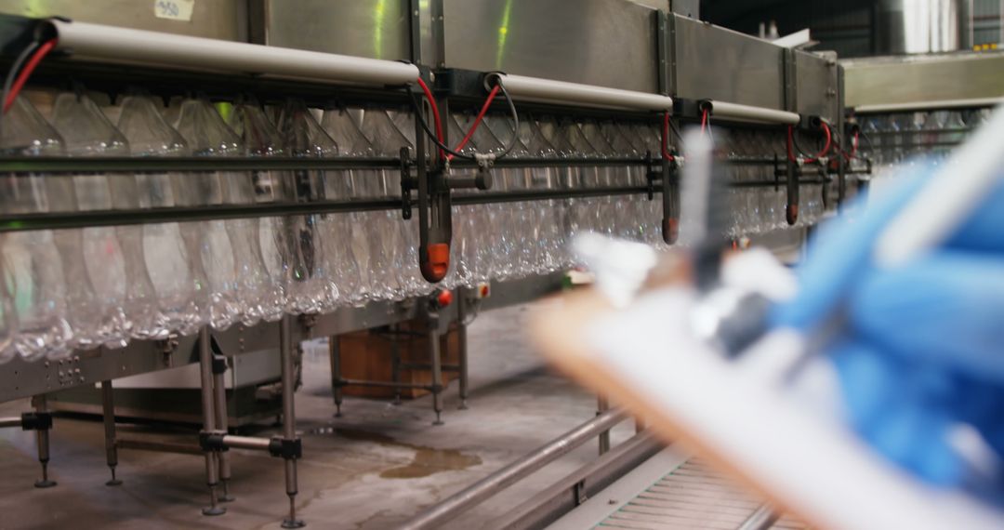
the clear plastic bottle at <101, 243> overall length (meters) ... 0.3
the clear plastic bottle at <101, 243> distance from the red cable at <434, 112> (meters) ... 0.5
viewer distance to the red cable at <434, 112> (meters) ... 2.1
